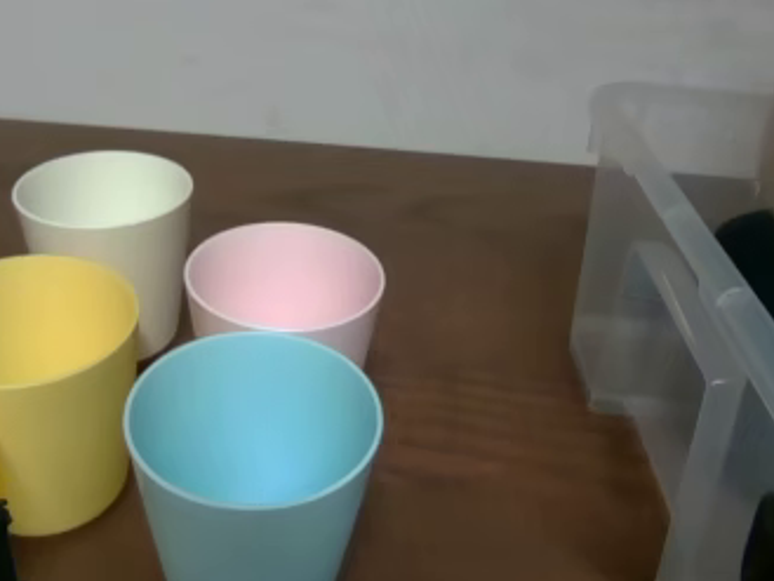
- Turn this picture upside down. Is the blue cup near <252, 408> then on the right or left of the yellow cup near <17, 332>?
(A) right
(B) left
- (B) left
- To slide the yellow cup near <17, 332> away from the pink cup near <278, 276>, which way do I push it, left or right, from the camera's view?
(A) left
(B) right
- (A) left
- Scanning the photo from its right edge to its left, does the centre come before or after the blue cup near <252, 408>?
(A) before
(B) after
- (A) before
